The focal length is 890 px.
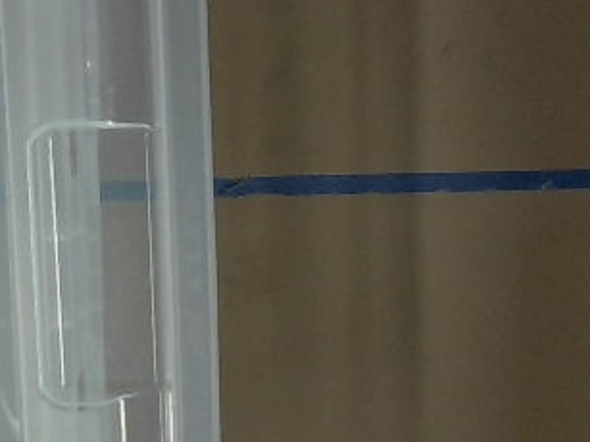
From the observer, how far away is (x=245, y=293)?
1.503 feet

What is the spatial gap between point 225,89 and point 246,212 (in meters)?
0.063

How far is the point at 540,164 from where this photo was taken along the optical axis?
1.537ft

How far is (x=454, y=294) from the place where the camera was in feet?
1.554

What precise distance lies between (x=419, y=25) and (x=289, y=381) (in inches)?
7.53

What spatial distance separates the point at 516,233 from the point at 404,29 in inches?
4.65

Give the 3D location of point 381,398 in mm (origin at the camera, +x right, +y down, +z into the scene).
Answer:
(44, 92, 477)

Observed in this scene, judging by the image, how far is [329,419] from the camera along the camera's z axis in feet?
1.560

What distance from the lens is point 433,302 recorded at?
0.473 meters

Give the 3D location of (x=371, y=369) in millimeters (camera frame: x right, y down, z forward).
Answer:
(39, 77, 474)

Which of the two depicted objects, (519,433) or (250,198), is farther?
(519,433)

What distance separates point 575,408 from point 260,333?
17.0 centimetres

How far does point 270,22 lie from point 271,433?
0.211 m

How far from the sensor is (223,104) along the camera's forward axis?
1.449 ft

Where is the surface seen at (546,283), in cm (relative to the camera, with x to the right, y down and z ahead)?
(12.7, 3.2, 47.9)

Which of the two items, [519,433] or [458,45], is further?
[519,433]

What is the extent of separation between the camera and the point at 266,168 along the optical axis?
0.449m

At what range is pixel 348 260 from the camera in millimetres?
463

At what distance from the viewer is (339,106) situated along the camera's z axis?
1.474 ft

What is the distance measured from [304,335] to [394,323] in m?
0.047
